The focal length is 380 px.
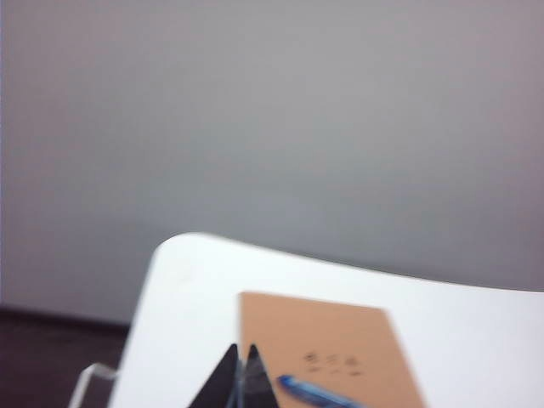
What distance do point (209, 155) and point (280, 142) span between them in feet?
0.50

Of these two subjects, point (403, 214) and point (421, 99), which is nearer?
point (421, 99)

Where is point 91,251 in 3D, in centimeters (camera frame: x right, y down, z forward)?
(-45.4, 11.2, 93.8)

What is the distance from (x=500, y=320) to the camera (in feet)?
1.64

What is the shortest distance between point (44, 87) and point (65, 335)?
0.70 m

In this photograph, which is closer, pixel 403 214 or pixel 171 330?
pixel 171 330

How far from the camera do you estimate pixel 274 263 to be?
49.1 centimetres

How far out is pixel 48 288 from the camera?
100.3 cm

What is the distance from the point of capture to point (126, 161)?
0.81m

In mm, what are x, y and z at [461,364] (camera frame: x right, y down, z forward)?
(200, 174, 424)

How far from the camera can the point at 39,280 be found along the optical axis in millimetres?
988

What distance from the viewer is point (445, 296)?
517mm

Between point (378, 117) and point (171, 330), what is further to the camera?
point (378, 117)

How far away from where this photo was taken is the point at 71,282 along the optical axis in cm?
99.3

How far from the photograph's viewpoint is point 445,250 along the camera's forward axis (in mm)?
965

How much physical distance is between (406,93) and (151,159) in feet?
1.74

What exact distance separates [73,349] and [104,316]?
0.11m

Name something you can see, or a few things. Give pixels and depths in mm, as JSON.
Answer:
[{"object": "pen", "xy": [318, 394], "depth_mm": 342}, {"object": "dark floor", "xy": [52, 356], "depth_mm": 1016}]
